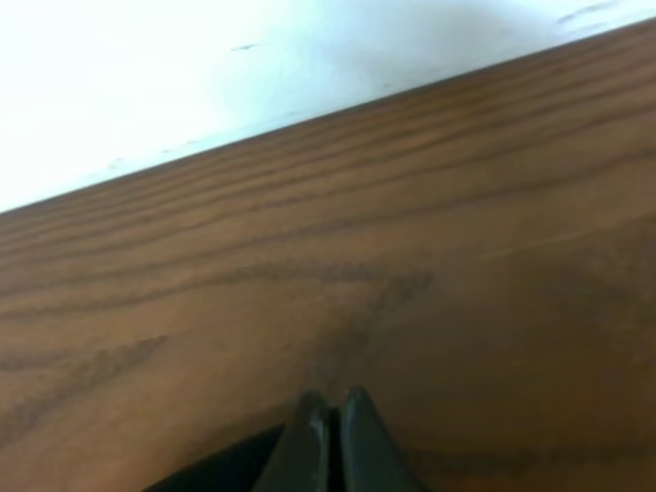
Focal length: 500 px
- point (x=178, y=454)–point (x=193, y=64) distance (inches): 4.1
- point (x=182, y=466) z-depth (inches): 4.8
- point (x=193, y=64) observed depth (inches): 5.5
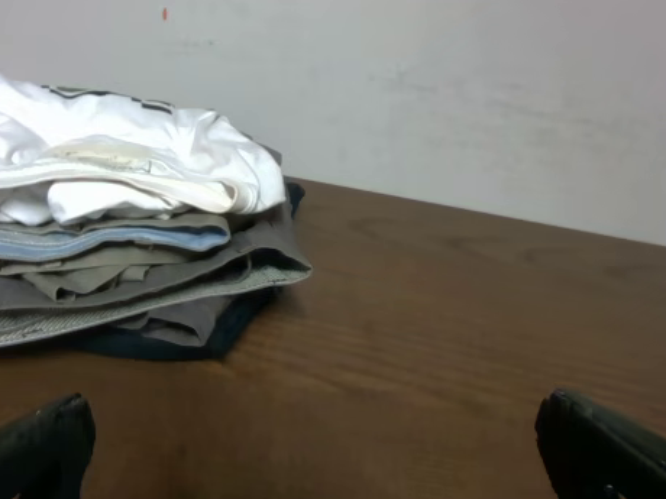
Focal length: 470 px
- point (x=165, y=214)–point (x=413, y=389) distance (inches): 8.2
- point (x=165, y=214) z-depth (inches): 11.6
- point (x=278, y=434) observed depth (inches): 11.2
